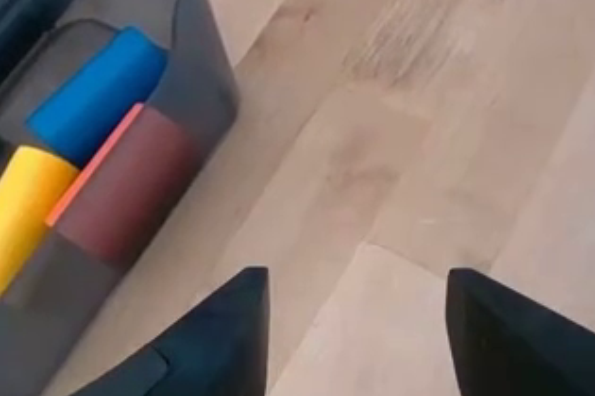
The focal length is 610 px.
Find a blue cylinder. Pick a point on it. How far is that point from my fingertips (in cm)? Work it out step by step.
Where the fingertips would meet: pixel (356, 305), depth ≈ 11.0 cm
Blue cylinder: pixel (74, 119), depth ≈ 25.2 cm
Ahead = object depth − fingertip depth = 25.2 − 11.0 = 14.2 cm
Right of the fingertips ≈ -10.3 cm
Down from the fingertips ≈ -5.2 cm
Distance = √(ahead² + right² + down²) = √(14.2² + (-10.3)² + (-5.2)²) = 18.3 cm
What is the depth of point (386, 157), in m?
0.248
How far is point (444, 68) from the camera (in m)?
0.259
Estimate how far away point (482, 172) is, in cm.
23.6
